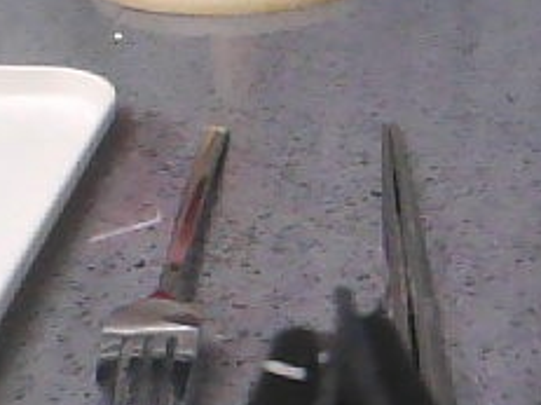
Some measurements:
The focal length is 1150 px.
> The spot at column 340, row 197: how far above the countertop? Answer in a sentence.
Its height is 0.000 m.
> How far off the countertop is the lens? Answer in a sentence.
It's 0.172 m up.
